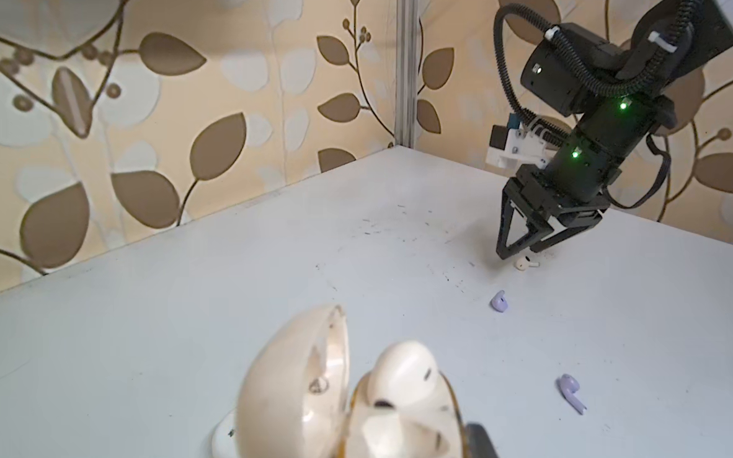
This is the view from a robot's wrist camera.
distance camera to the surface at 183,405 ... 36.1 cm
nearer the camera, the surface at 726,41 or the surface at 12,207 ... The surface at 726,41
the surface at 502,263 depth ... 51.2 cm
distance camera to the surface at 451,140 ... 90.4 cm
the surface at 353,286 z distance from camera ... 48.9 cm
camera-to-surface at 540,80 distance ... 39.5 cm
